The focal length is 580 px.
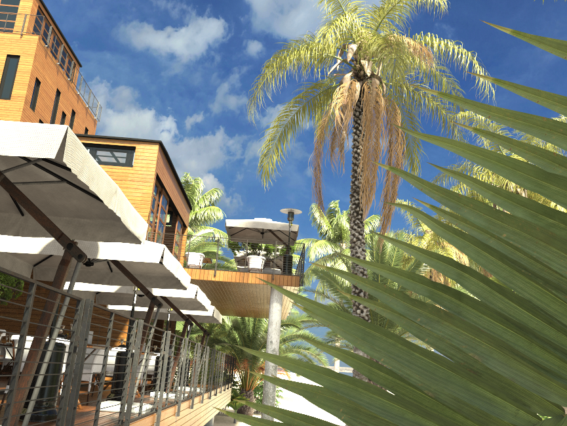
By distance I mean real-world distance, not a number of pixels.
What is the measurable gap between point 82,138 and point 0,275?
24.8 ft

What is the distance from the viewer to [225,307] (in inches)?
971

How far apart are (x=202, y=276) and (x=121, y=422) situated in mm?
11610

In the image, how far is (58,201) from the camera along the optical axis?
5.41 meters

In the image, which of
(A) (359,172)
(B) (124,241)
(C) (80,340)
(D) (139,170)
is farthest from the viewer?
(D) (139,170)

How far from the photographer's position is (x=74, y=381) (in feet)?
13.0

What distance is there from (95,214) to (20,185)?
0.71m

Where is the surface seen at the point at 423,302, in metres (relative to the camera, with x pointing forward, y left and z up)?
(0.47, -0.11, -0.07)

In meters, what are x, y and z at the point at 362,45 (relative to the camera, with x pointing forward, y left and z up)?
(14.68, -2.01, 4.27)

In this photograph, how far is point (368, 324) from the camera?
19.5 inches

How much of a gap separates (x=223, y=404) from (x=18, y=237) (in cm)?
1425

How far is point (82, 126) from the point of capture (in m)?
34.8

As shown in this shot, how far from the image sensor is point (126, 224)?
4828 mm

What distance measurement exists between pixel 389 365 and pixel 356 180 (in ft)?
46.6

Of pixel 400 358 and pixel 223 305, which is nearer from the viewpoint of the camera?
pixel 400 358

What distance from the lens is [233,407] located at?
88.7 ft

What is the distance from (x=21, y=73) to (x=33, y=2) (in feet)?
16.3

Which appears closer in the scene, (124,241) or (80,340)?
(80,340)

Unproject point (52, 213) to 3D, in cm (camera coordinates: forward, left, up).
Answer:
(560, 221, 0)

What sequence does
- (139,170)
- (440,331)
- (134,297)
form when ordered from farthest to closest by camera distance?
(139,170) → (134,297) → (440,331)

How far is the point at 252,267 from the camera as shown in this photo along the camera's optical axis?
61.6 ft

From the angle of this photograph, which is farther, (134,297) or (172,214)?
(172,214)

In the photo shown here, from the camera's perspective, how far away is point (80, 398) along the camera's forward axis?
8891 millimetres
